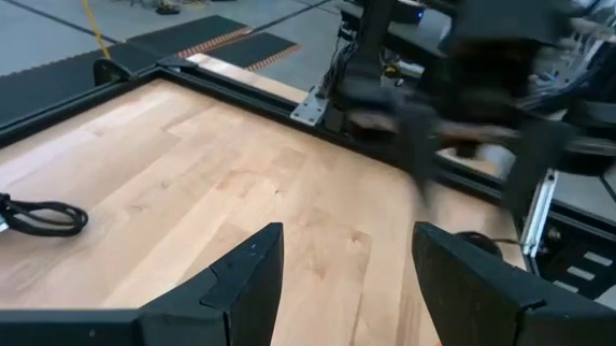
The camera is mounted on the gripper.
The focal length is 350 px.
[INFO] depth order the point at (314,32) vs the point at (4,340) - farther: the point at (314,32)
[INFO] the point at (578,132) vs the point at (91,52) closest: the point at (578,132)
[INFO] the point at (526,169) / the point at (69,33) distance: 3.23 m
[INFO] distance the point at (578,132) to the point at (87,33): 3.26 m
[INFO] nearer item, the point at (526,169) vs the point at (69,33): the point at (526,169)
